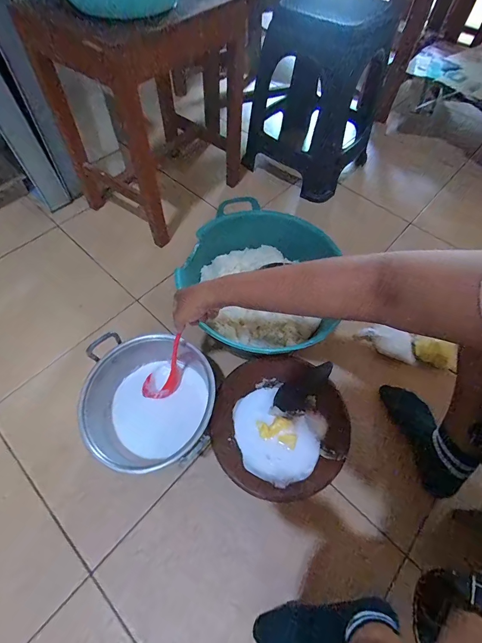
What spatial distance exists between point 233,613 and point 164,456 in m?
0.273

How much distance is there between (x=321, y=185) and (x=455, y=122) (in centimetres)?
54.2

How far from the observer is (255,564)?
23.61 inches

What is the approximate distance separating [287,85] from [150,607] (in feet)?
4.935

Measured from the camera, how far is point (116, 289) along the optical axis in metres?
0.977

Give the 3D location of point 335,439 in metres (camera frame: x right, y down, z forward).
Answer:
(0.186, 0.229, 0.637)

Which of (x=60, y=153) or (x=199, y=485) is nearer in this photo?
(x=199, y=485)

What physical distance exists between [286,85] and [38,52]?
826 millimetres

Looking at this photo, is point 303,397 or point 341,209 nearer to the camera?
point 303,397

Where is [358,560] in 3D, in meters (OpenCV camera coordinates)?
(0.207, 0.416, 0.585)

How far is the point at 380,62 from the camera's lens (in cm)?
104.4

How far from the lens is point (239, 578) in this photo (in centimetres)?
59.0

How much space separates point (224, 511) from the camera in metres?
0.636

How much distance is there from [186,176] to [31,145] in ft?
1.443

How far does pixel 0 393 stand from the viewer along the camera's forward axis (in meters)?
0.888

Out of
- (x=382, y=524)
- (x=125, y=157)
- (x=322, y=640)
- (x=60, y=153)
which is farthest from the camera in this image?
(x=125, y=157)

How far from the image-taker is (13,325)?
915 mm

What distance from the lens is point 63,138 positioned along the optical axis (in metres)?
0.845

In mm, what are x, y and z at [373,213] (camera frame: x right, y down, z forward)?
(442, -361, 1036)

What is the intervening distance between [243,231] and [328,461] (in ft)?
1.807

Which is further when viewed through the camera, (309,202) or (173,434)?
(309,202)

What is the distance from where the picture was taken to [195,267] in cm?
77.7

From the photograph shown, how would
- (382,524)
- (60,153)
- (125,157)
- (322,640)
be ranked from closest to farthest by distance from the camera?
(322,640), (382,524), (60,153), (125,157)
